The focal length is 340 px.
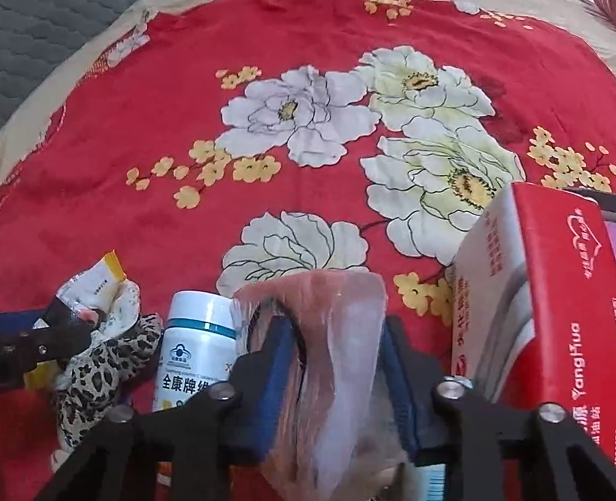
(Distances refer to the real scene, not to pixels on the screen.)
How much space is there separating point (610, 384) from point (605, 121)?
37.2 centimetres

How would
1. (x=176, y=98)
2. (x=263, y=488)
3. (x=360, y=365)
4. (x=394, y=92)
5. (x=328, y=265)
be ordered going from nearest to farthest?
(x=360, y=365), (x=263, y=488), (x=328, y=265), (x=394, y=92), (x=176, y=98)

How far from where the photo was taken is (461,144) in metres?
0.272

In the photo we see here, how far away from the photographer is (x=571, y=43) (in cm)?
36.7

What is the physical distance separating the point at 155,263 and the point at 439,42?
422mm

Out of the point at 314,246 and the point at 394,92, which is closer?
the point at 314,246

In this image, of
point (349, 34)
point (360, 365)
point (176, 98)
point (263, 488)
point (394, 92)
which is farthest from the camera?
point (349, 34)

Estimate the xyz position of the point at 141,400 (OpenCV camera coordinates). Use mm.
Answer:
(-106, 94, 182)

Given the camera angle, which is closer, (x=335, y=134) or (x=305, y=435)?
(x=305, y=435)

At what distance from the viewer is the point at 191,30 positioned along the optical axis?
45.1cm

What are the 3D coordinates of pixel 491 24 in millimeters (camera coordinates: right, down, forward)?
(276, -348, 384)

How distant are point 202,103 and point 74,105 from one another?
0.253m

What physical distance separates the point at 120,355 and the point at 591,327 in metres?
0.232

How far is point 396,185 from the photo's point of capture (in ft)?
0.814

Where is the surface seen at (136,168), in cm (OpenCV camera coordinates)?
(-16.7, -7.7, 29.4)

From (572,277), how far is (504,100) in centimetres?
27.4

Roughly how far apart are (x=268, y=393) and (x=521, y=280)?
108 mm

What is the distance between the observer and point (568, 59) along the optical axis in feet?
1.132

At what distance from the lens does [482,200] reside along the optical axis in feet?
0.775

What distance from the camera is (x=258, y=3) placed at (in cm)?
44.8

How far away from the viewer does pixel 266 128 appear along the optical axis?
30.8cm

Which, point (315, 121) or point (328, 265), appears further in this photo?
point (315, 121)

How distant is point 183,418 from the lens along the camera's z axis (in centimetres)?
6.9
